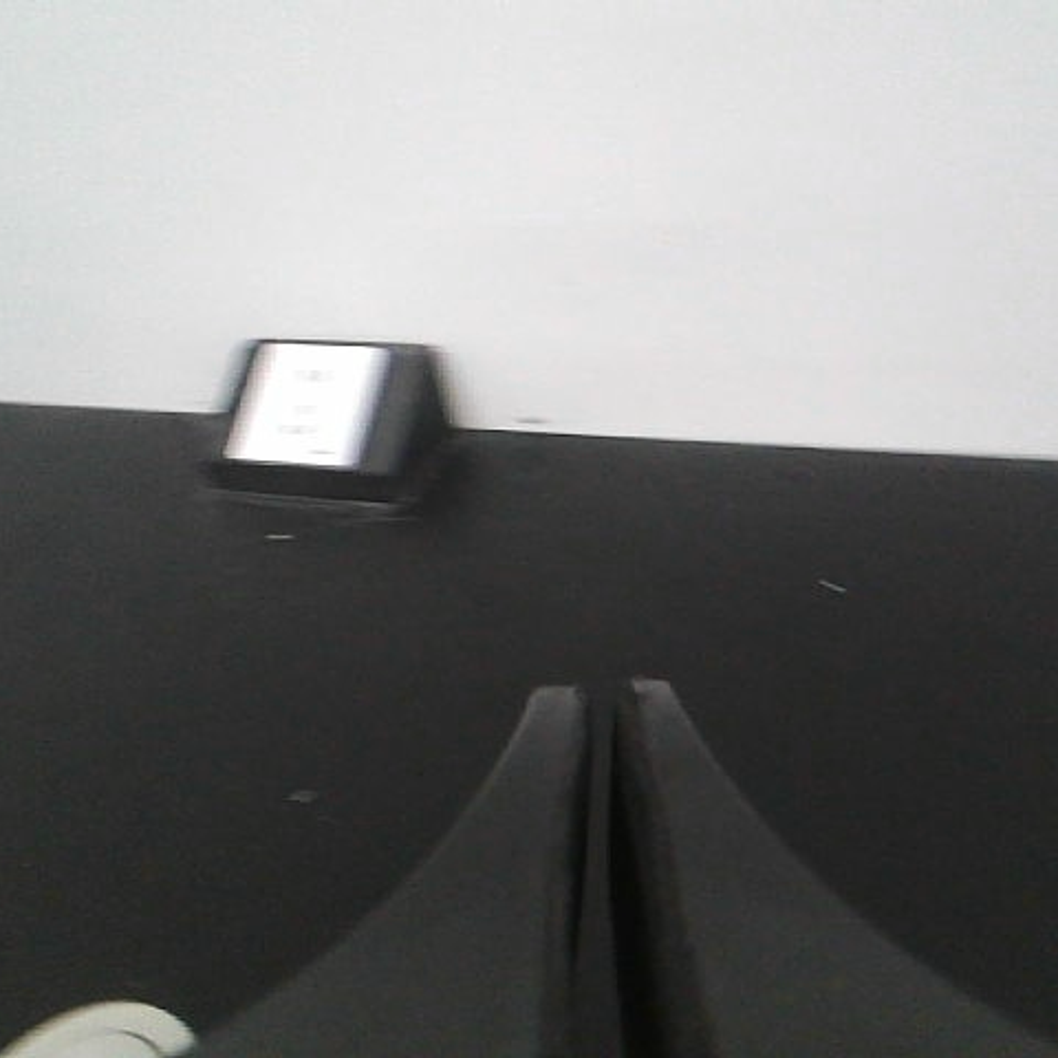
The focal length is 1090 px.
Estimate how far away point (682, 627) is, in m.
0.582
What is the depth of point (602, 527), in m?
0.662
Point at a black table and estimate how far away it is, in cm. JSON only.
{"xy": [953, 662], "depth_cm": 53.8}
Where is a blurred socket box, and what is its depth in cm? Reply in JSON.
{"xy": [318, 415], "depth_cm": 72.9}
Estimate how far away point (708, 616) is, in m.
0.587
